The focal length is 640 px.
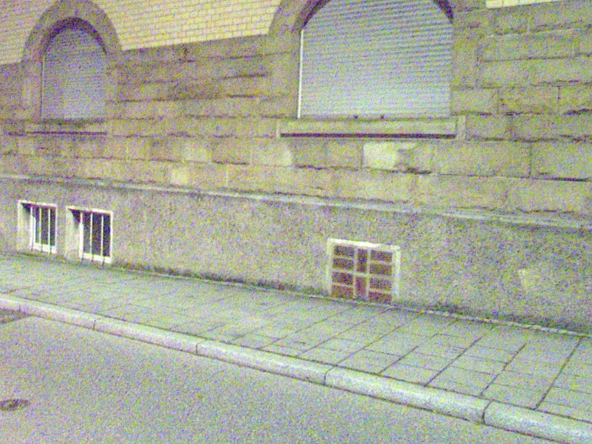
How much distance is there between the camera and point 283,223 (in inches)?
282

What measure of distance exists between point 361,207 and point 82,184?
4179 mm

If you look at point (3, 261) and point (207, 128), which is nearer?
point (207, 128)

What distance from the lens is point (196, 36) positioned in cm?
761

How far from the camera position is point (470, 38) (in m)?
6.07

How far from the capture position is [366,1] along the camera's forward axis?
22.1ft

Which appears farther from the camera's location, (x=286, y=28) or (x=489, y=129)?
(x=286, y=28)

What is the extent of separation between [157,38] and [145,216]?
88.9 inches

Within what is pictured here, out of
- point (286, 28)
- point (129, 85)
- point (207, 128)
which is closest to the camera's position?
point (286, 28)

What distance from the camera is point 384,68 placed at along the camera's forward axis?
22.0 feet

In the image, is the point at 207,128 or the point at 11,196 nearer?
the point at 207,128

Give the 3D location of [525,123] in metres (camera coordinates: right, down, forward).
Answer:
(1.92, -0.84, 5.93)

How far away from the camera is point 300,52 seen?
714cm

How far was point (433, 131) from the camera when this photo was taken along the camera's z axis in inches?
248

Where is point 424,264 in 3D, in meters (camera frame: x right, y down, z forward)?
(1.16, 0.37, 6.37)

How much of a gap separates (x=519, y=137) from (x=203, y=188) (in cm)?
345

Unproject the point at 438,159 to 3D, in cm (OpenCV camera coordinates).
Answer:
(129, -58, 632)

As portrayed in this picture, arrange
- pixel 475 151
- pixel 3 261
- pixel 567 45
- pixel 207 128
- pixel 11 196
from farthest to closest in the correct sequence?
pixel 11 196 → pixel 3 261 → pixel 207 128 → pixel 475 151 → pixel 567 45

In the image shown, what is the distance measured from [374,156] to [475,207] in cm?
106

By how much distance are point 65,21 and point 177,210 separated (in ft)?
11.8

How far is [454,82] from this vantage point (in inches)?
250

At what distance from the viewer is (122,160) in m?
8.39

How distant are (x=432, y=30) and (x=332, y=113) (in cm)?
128
